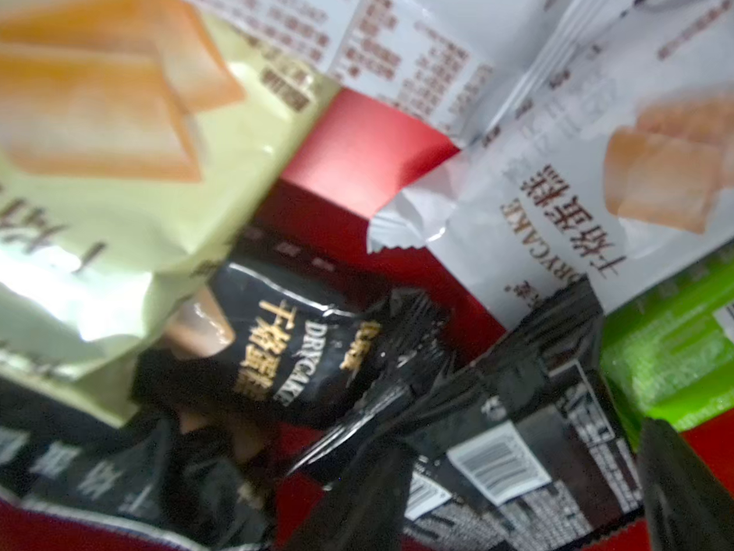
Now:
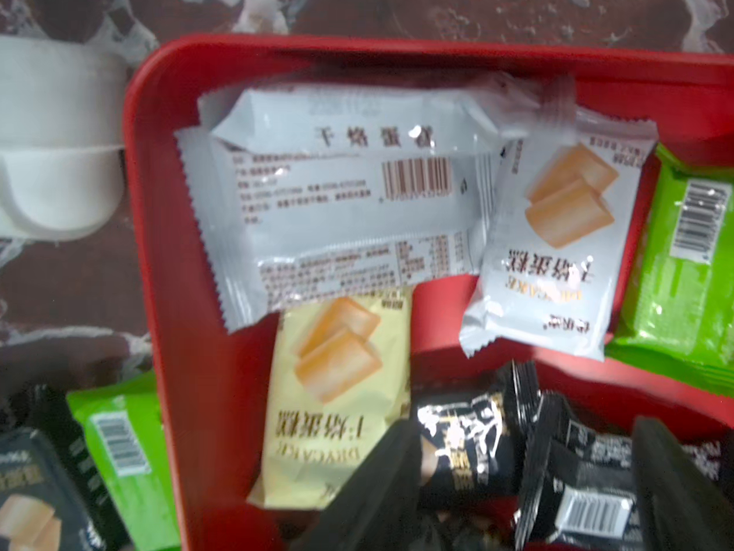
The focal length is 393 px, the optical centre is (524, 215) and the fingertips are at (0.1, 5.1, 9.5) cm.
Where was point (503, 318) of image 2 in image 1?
[459, 240]
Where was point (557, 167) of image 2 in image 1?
[715, 106]
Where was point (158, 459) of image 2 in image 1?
out of view
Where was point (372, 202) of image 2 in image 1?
out of view
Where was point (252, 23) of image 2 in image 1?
out of view
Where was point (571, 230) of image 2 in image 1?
[647, 204]
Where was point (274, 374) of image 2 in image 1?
out of view
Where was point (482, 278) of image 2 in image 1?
[471, 165]
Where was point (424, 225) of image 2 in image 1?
[445, 3]
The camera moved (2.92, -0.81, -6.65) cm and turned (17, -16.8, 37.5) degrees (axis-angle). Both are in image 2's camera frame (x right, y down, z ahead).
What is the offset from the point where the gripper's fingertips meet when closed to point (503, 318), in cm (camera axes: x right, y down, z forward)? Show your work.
Match in image 1: (459, 240)
Lens distortion: small
With the camera's turn undone = (459, 240) rotated by (-17, 16.8, -37.5) degrees = (638, 355)
Parallax in x = 638 - 503 = 135 px
Pixels from centre = 638 - 524 = 114 px
Depth = (focal length × move right - pixels from centre × move ahead) / parallax = (393 × 2.92 - 114 × (-6.65)) / 135 = (1147.56 - (-758.1)) / 135 = 1905.66 / 135 = 14.1 cm
Right of the camera ≈ -0.7 cm
Down from the camera ≈ 3.4 cm
From the fingertips = (right, down, depth) - fingertips = (-0.7, 3.4, 14.1) - (0.1, 5.1, 9.5) = (-0.8, -1.7, 4.6) cm
Would the fingertips close on that exact spot? no
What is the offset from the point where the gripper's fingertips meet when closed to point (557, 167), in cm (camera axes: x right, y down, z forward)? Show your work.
Match in image 1: (715, 106)
Lens distortion: small
With the camera's turn undone = (715, 106) rotated by (-17, 16.8, -37.5) degrees = (765, 72)
Parallax in x = 765 - 557 = 208 px
Pixels from centre = 765 - 524 = 241 px
Depth = (focal length × move right - pixels from centre × move ahead) / parallax = (393 × 2.92 - 241 × (-6.65)) / 208 = (1147.56 - (-1602.65)) / 208 = 2750.21 / 208 = 13.2 cm
Right of the camera = (x - centre x) × depth / focal length = (557 - 524) × 13.2 / 393 = 1.1 cm
Down from the camera = (y - centre y) × depth / focal length = (167 - 215) × 13.2 / 393 = -1.6 cm
From the fingertips = (right, down, depth) - fingertips = (1.1, -1.6, 13.2) - (0.1, 5.1, 9.5) = (1.0, -6.7, 3.7) cm
Would the fingertips close on that exact spot? no
